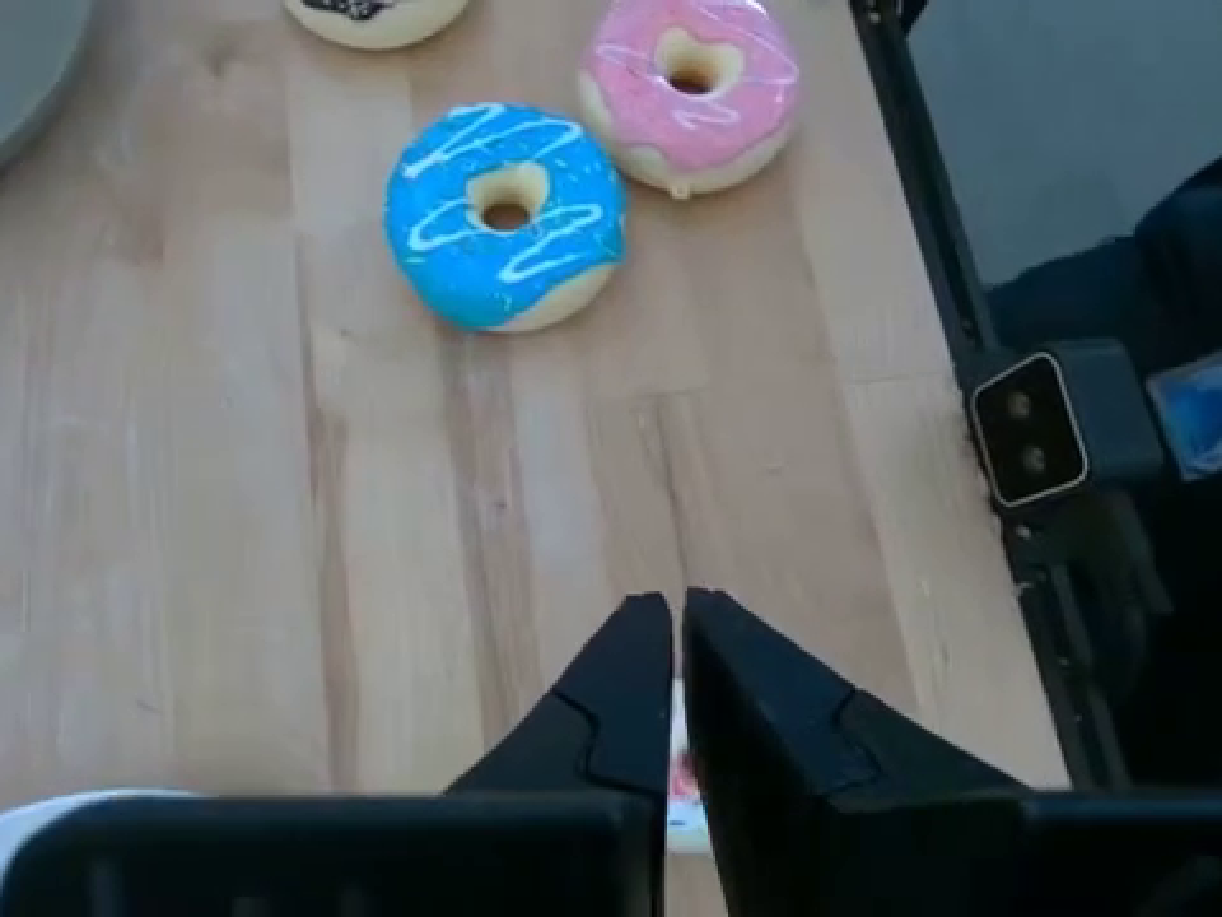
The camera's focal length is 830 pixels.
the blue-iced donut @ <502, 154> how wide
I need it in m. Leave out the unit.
0.079
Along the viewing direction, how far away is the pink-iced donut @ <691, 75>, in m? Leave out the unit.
0.309
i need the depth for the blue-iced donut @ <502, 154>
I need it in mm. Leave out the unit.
283
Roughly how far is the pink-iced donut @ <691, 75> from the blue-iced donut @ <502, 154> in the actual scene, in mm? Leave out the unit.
83
